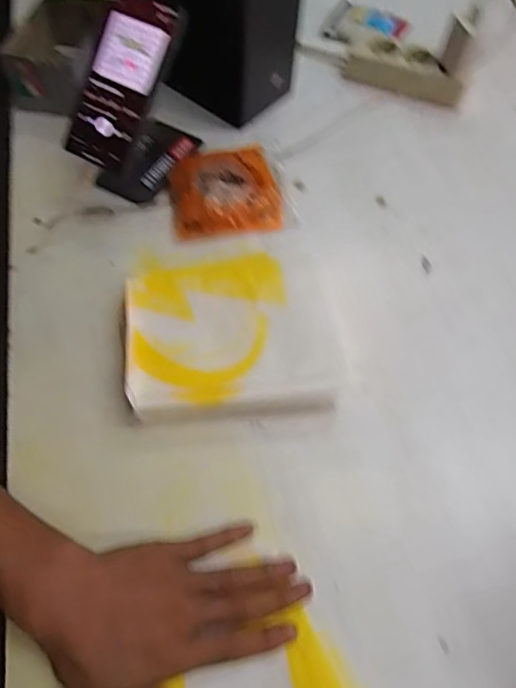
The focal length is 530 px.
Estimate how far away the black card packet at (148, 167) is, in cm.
63.0
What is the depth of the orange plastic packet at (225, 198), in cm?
58.1
